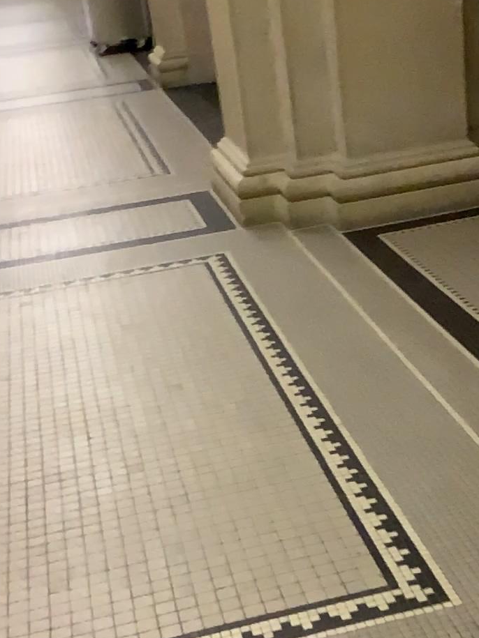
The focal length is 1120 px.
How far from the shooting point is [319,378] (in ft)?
10.9

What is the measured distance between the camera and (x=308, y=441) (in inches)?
116

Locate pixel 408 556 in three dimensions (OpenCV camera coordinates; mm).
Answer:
(362, 511, 2359)

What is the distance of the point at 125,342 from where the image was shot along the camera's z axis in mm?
3860

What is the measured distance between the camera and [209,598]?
232cm

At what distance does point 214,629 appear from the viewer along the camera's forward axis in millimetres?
2206

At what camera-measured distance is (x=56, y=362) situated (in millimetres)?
3760

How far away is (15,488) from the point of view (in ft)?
9.60

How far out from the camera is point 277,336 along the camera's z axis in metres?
3.70

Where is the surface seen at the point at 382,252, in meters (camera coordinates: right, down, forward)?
(0.56, -0.26, 4.40)

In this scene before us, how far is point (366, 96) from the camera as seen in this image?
4.76 meters
